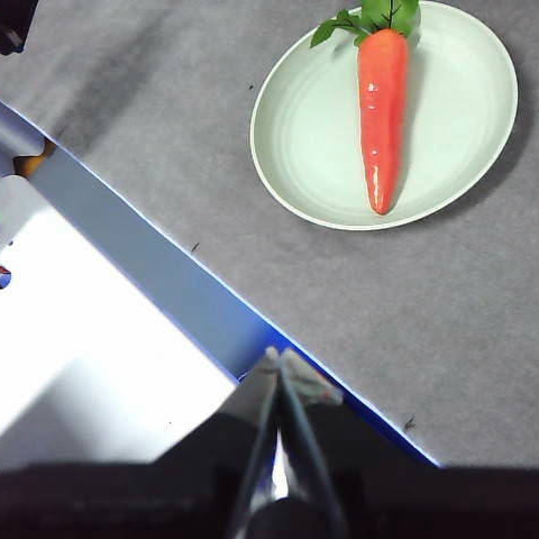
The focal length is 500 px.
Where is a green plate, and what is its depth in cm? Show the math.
Location: (463, 78)
Endpoints: (253, 155), (516, 85)
Span in pixels = √((516 − 253)² + (155 − 85)²) = 272 px
Real span ≈ 19.8 cm
Distance from the camera = focal length × real span ÷ span in pixels = 500 × 19.8 ÷ 272 = 36.4 cm
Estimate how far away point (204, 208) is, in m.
0.432
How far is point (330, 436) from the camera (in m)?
0.088
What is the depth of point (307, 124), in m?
0.424
